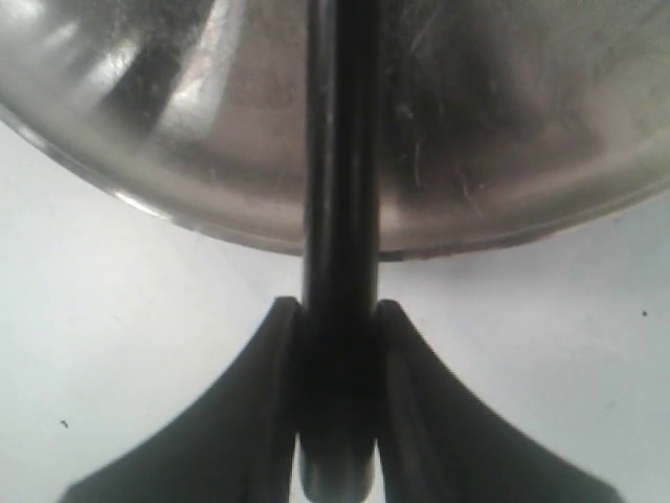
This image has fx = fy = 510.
Based on this photo, what's the distance between the knife near [340, 157] and the surface at [208, 68]? (in cm) Return JSON.
=> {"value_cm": 4.9}
Based on this photo, what's the distance between the surface at [327, 153] and the surface at [620, 383]? (in cm) Return JSON.
=> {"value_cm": 9.9}
Based on this photo, what's the distance between the surface at [46, 117] and the surface at [349, 384]? (in cm) Return JSON.
=> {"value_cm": 11.0}
Based on this photo, what's the distance between the surface at [230, 411] and the surface at [169, 42]? (in cm) Return JSON.
=> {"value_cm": 9.3}
In terms of distance from the camera, does the surface at [327, 153] exceed the surface at [620, 383]? Return JSON.
=> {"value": false}
Where along the depth axis is the knife near [340, 157], counting from the camera? (in cm) Return JSON.
=> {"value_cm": 10.5}
Work out which of the surface at [169, 42] and the surface at [349, 384] is closer to the camera. Return JSON.
=> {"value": "surface at [349, 384]"}
Estimate the camera's range to the surface at [230, 411]. (in cm) Return JSON.
=> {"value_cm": 8.0}
